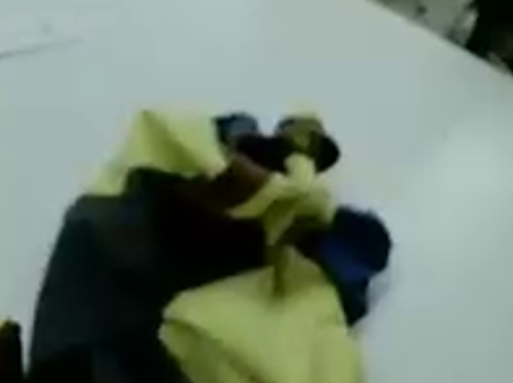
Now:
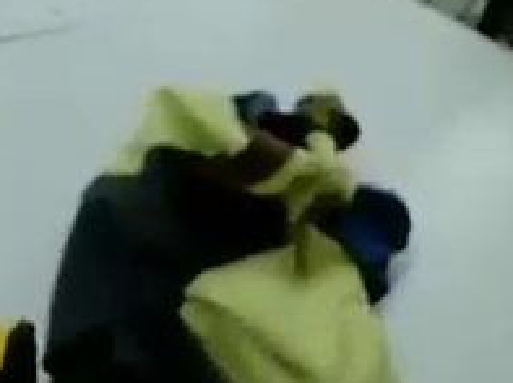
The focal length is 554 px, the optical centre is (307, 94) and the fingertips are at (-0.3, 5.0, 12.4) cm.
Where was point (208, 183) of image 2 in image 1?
[188, 205]
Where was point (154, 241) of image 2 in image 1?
[134, 264]
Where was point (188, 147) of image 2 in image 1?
[169, 169]
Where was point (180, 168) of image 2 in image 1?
[161, 189]
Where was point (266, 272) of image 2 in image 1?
[244, 293]
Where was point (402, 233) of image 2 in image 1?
[382, 254]
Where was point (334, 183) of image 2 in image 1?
[313, 206]
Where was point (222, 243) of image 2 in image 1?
[201, 265]
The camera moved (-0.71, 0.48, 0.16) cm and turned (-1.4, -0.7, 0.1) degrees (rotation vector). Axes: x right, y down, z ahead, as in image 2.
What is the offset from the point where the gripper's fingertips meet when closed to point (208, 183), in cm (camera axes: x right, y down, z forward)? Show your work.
In image 1: (188, 205)
Lens distortion: too large to triangulate
Estimated depth ≈ 27.5 cm
Right of the camera = (x - centre x) × depth / focal length = (208 - 307) × 27.5 / 554 = -4.9 cm
Down from the camera = (y - centre y) × depth / focal length = (183 - 94) × 27.5 / 554 = 4.4 cm
From the fingertips = (right, down, depth) - fingertips = (-4.9, 4.4, 27.5) - (-0.3, 5.0, 12.4) = (-4.6, -0.6, 15.1) cm
Between the fingers? no
